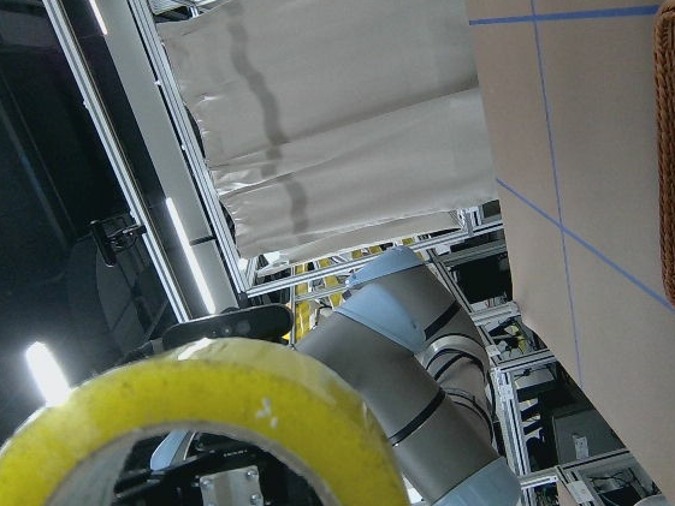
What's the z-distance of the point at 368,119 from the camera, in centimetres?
199cm
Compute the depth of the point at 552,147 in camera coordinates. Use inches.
41in
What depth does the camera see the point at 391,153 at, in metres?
2.04m
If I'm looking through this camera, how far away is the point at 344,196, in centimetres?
211cm
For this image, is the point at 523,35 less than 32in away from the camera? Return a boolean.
false
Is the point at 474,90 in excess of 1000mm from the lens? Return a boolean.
true
